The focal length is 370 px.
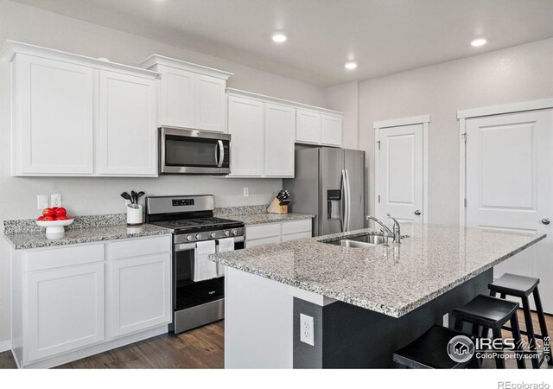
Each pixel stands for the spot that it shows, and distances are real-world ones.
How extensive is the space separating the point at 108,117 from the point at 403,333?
2.63 m

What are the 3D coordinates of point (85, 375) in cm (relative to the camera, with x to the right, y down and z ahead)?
(-63, 60, 121)

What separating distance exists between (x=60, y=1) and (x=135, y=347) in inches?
106

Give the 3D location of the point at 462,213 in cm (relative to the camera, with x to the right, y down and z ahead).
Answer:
(207, 22, 409)

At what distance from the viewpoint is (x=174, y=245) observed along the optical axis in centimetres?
305

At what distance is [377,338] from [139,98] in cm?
260

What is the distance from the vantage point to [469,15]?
3.00 meters

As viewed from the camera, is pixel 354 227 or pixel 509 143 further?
pixel 354 227

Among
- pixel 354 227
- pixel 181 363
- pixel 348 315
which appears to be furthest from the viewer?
pixel 354 227

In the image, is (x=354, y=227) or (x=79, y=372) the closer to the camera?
(x=79, y=372)

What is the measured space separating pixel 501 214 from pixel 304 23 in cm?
277

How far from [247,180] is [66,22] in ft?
7.55

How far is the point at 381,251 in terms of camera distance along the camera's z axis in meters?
2.18

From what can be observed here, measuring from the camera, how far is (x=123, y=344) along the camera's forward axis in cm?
288

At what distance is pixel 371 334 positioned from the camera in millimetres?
1765

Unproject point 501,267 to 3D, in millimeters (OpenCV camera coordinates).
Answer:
(2360, 765, 3867)

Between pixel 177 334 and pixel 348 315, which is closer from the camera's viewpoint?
pixel 348 315

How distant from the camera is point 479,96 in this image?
156 inches

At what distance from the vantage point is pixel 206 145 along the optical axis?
3582 millimetres

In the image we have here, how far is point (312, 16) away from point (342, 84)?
2194 millimetres

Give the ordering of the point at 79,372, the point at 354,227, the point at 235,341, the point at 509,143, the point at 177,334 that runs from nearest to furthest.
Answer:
the point at 79,372
the point at 235,341
the point at 177,334
the point at 509,143
the point at 354,227

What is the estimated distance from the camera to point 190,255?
10.5 ft

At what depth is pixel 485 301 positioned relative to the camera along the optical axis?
82.4 inches
